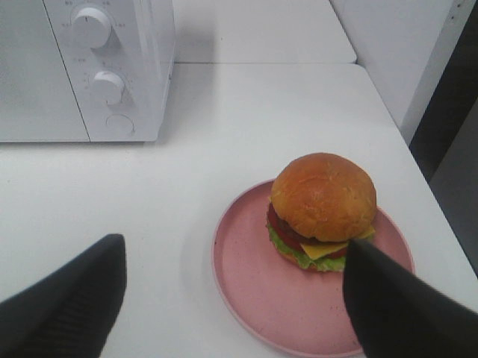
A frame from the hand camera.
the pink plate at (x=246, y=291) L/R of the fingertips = Right.
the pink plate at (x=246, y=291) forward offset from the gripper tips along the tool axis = 20.5 centimeters.
